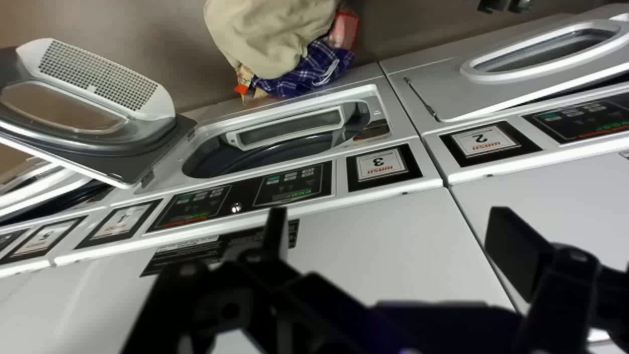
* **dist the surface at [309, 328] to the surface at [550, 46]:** 1121mm.
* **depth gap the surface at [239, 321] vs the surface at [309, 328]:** 31mm.
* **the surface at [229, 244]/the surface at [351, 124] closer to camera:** The surface at [229, 244].
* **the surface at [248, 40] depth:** 1196mm.
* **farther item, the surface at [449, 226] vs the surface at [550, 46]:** The surface at [550, 46].
